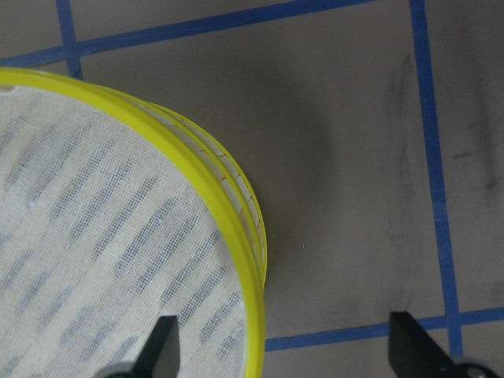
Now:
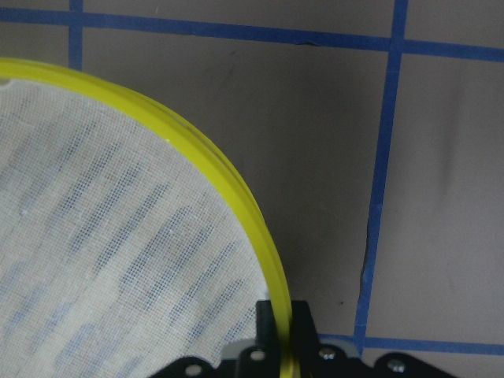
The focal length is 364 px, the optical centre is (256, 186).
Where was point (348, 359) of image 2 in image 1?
on the gripper
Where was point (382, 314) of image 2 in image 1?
out of view
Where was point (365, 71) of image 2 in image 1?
out of view
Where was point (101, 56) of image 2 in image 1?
[449, 16]
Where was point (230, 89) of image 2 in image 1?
out of view
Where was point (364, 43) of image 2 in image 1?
out of view
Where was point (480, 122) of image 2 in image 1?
out of view
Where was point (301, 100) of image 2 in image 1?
out of view
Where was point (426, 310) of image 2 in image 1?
out of view
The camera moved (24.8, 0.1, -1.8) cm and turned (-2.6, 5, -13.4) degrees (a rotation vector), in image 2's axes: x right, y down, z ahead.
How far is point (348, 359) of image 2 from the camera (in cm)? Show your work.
In image 1: it moves with the camera, so can't triangulate
Depth by eye ≈ 11.0 cm
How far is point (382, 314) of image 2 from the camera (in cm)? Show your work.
In image 1: out of view, so can't triangulate
Depth by eye ≈ 30.2 cm
